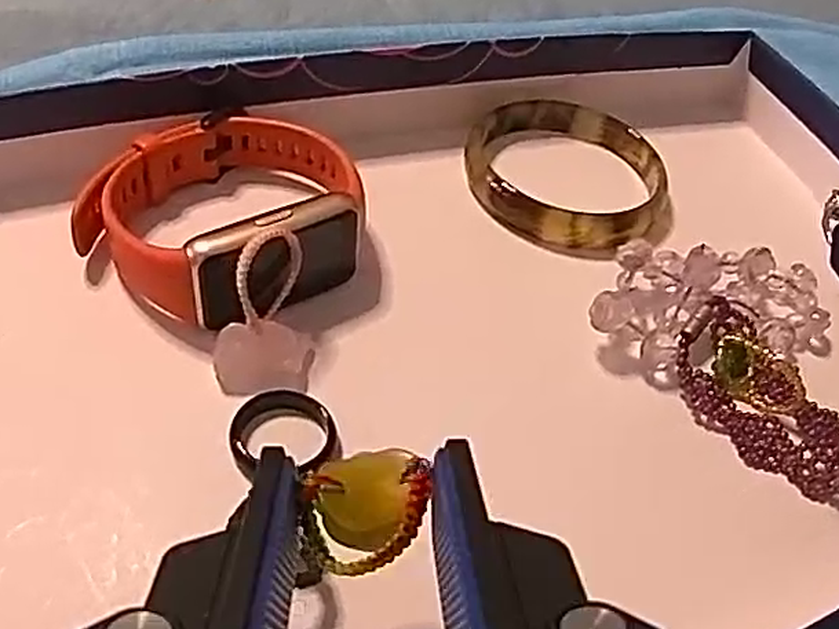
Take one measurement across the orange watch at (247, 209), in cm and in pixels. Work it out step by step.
Actual size ≈ 6.6 cm
Edge pixels: (112, 258), (356, 171)
Size in the image = √((356 - 112)² + (258 - 171)²) = 259 px
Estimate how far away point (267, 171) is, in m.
0.242
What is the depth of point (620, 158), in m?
0.262
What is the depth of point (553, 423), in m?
0.185
